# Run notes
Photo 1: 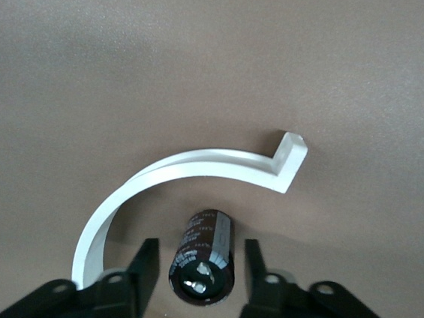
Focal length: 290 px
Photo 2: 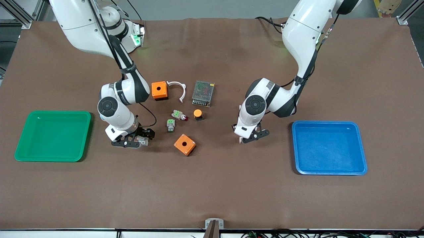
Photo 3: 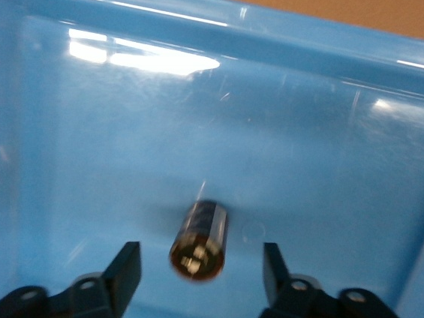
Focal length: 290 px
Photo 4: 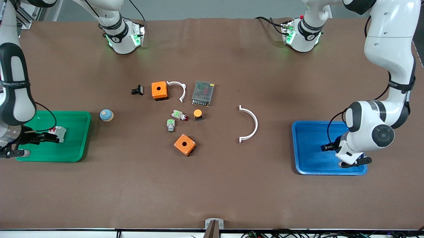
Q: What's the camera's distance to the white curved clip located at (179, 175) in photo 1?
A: 13.7cm
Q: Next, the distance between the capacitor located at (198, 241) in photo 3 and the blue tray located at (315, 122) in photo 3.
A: 9.8cm
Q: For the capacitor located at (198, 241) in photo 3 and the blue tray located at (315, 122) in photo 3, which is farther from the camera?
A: The blue tray
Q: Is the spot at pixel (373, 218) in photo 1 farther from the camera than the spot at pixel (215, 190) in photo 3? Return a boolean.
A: False
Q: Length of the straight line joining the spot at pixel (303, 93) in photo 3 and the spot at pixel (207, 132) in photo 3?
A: 6.2cm
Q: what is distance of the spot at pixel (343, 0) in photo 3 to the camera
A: 15.7cm
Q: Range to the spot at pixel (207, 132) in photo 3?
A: 18.2cm
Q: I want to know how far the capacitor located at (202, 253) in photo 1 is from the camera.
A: 12.4cm
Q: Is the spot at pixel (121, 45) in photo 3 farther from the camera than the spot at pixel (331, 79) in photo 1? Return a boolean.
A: True
